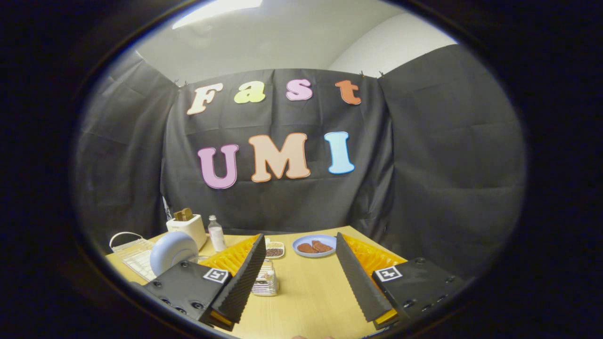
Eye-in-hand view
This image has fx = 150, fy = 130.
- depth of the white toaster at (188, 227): 45.7 centimetres.
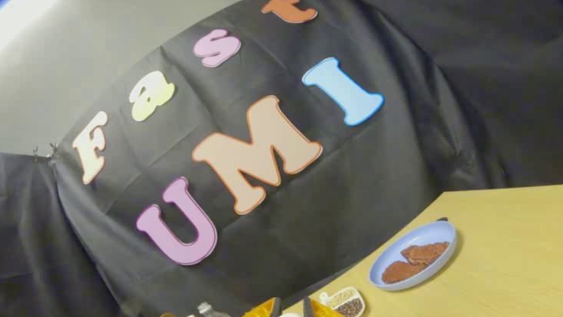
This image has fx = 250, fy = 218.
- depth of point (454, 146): 68.2 centimetres.
